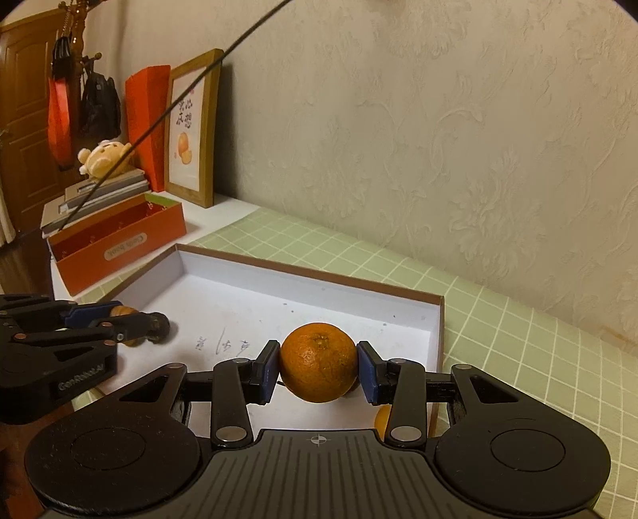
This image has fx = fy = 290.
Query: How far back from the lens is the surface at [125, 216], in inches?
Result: About 20.5 inches
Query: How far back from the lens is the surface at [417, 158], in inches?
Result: About 14.5 inches
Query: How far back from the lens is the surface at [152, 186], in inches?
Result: About 29.2 inches
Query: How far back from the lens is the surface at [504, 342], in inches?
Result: About 10.7 inches
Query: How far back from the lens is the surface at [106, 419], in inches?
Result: About 2.0 inches
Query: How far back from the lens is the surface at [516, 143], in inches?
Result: About 10.6 inches
